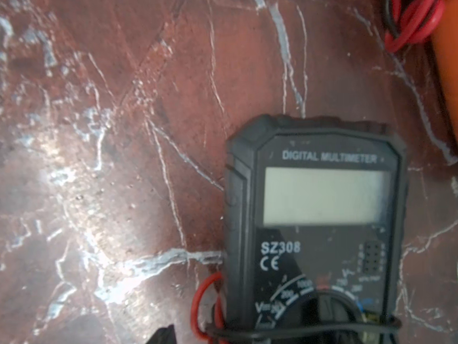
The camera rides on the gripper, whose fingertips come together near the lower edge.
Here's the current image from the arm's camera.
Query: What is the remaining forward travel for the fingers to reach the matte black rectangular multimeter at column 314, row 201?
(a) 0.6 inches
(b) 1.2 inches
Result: (a) 0.6 inches
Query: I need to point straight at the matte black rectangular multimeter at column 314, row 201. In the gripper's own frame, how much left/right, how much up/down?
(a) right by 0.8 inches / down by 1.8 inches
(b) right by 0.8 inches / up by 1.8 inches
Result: (b) right by 0.8 inches / up by 1.8 inches
